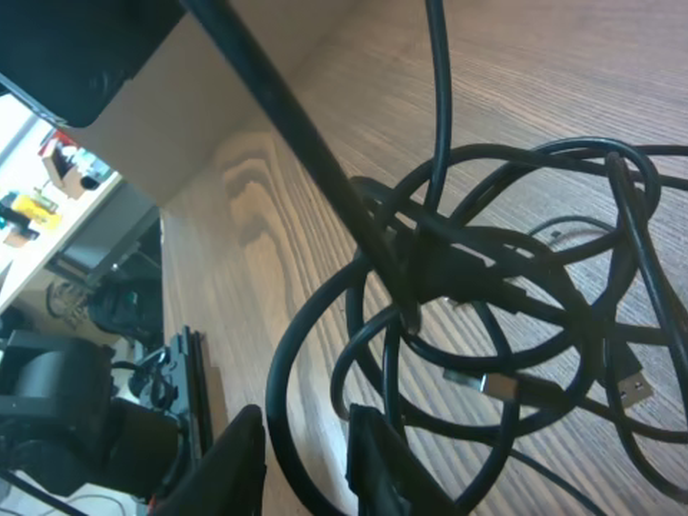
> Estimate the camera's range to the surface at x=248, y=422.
8.1 cm
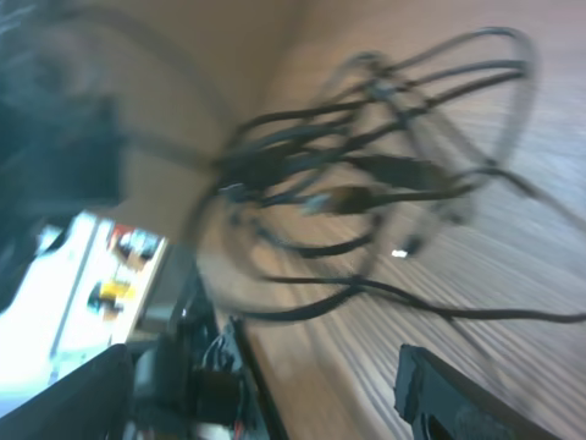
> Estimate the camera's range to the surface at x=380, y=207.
40.0 cm
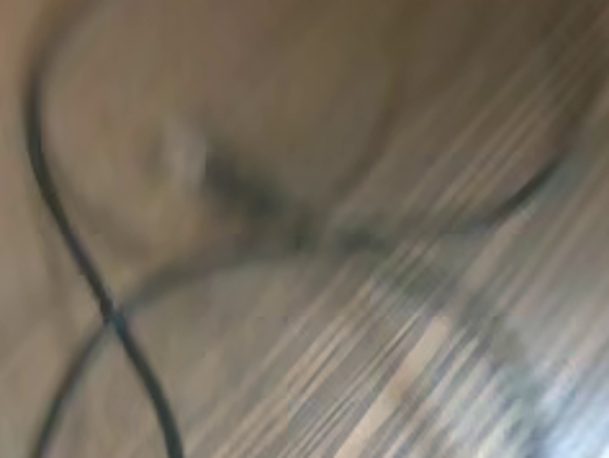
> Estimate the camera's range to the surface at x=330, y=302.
20.4 cm
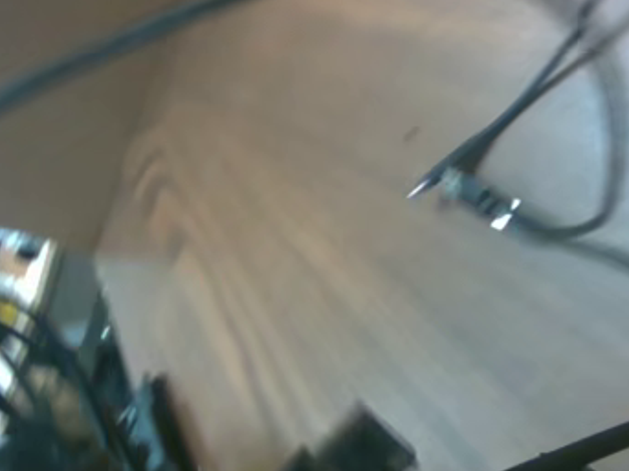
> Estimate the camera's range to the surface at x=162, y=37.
81.7 cm
